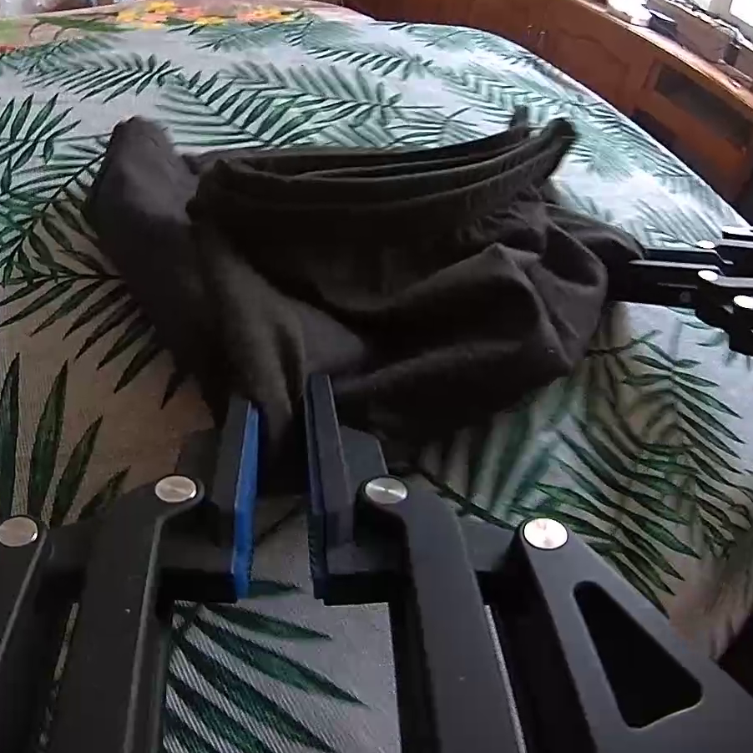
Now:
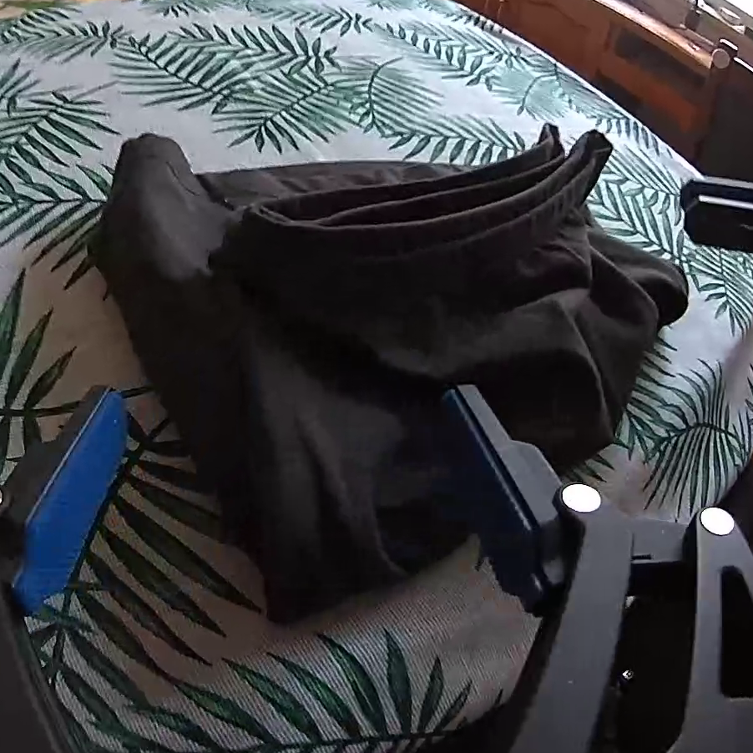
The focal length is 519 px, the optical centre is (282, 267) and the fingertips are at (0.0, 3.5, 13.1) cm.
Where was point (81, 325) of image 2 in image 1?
[135, 443]
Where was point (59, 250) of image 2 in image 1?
[106, 341]
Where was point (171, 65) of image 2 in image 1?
[225, 110]
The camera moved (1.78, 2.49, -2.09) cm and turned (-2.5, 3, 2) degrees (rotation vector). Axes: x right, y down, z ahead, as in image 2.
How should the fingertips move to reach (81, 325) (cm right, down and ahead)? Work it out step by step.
Same point in image 1: (135, 443)
Lens distortion: large, but it mostly cancels out here
With the camera's turn undone = (135, 443) rotated by (2.5, -3, -2) degrees = (113, 426)
Parallax in y = 426 - 325 = 101 px
Pixels from centre = 426 - 267 = 159 px
Depth = (focal length * move down - pixels from centre * move ahead) / parallax = (519 * 2.49 - 159 * (-2.09)) / 101 = (1292.31 - (-332.31)) / 101 = 1624.62 / 101 = 16.1 cm
Right of the camera ~ -6.6 cm
Down from the camera ~ 1.9 cm
From the fingertips = (right, down, depth) - fingertips = (-6.6, 1.9, 16.1) - (0.0, 3.5, 13.1) = (-6.6, -1.6, 3.0) cm
Is that point where the fingertips would close? no
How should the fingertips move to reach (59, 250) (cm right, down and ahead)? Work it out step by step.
Same point in image 1: (106, 341)
Lens distortion: small
With the camera's turn undone = (106, 341) rotated by (2.5, -3, -2) degrees = (79, 326)
Parallax in y = 326 - 250 = 76 px
Pixels from centre = 326 - 267 = 59 px
Depth = (focal length * move down - pixels from centre * move ahead) / parallax = (519 * 2.49 - 59 * (-2.09)) / 76 = (1292.31 - (-123.31)) / 76 = 1415.62 / 76 = 18.6 cm
Right of the camera ~ -8.5 cm
Down from the camera ~ -0.7 cm
From the fingertips = (right, down, depth) - fingertips = (-8.5, -0.7, 18.6) - (0.0, 3.5, 13.1) = (-8.5, -4.2, 5.5) cm
Is that point where the fingertips would close? no
